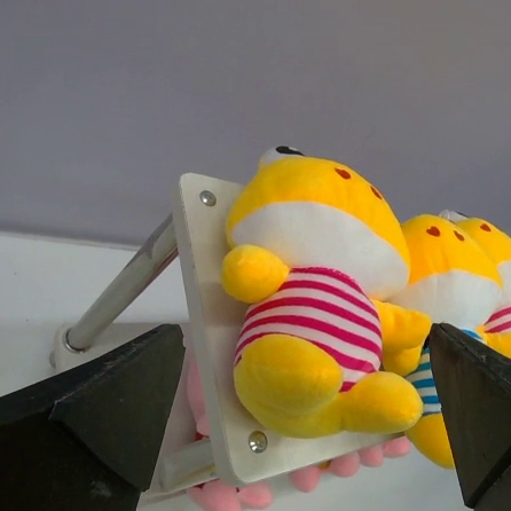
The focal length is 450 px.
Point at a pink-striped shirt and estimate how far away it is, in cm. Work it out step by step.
Pixel: (321, 306)
Edges: (251, 307), (381, 341)
Size in pixels = √((381 − 251)² + (341 − 307)²) = 134 px
Physical size ≈ 7.4 cm
Distance = focal length × physical size ÷ size in pixels = 450 × 7.4 ÷ 134 = 24.9 cm
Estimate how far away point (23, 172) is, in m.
0.465
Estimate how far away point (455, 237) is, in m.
0.340
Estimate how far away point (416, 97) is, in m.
0.516
